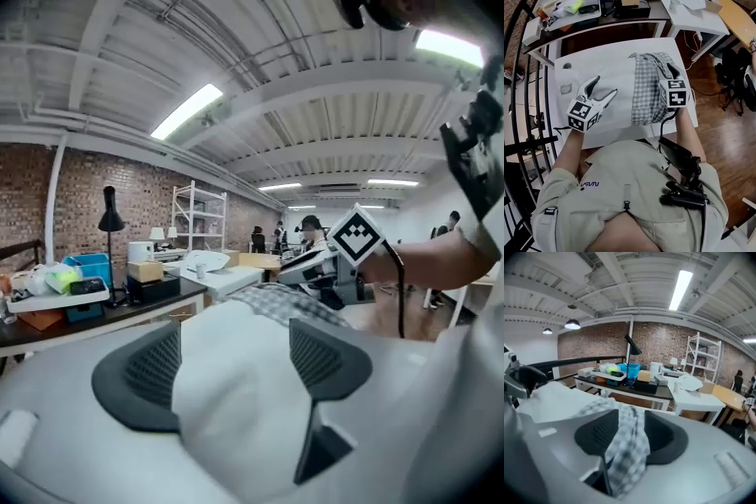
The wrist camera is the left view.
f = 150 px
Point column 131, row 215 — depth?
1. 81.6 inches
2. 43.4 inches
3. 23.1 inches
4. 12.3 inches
1
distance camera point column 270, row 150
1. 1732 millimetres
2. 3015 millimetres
2
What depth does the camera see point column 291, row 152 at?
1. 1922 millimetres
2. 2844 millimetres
2
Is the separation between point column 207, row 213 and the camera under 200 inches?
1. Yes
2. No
1
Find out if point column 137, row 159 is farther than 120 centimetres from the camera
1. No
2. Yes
2
